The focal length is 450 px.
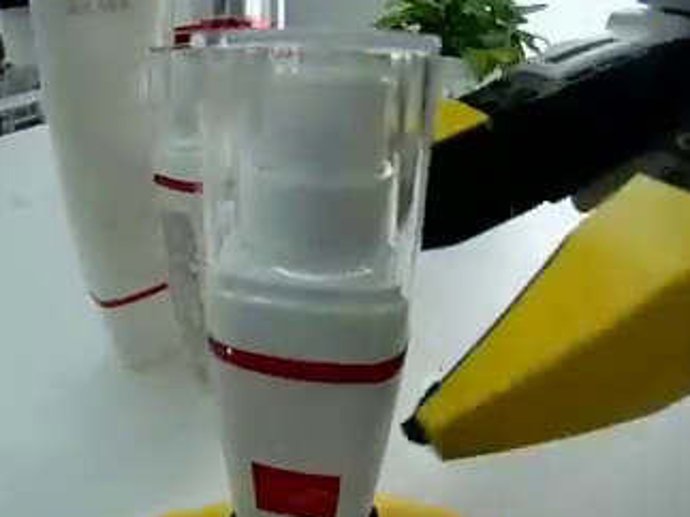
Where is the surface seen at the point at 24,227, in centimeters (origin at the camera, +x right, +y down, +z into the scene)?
(-24.5, -2.9, 28.5)

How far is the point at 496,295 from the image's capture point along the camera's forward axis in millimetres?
234

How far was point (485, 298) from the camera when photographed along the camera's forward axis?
0.231m

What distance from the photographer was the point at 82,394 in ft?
0.479

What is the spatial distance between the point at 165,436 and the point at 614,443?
0.167 m

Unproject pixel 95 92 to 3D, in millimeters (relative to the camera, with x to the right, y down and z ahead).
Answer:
(-78, -55, 121)

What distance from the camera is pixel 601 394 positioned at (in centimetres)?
5.1

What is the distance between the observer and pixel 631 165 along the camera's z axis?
104mm

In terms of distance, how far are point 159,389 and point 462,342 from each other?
0.425 feet

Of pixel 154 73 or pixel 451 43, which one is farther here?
pixel 451 43

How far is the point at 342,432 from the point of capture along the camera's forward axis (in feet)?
0.210

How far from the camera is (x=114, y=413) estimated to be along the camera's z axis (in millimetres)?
140

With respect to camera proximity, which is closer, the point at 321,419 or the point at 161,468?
the point at 321,419

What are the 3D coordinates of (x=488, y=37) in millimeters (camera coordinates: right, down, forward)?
(320, -480, 863)

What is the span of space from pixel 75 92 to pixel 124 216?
0.047 m

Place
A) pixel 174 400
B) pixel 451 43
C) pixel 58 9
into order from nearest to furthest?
1. pixel 58 9
2. pixel 174 400
3. pixel 451 43

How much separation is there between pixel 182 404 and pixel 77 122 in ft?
0.345

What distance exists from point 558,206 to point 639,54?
12.83 inches

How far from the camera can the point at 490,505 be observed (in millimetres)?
120

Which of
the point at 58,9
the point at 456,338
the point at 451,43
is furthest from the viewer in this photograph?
the point at 451,43

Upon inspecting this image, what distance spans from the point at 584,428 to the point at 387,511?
5.8 cm

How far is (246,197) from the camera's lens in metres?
0.053

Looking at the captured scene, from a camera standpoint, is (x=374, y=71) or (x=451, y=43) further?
(x=451, y=43)
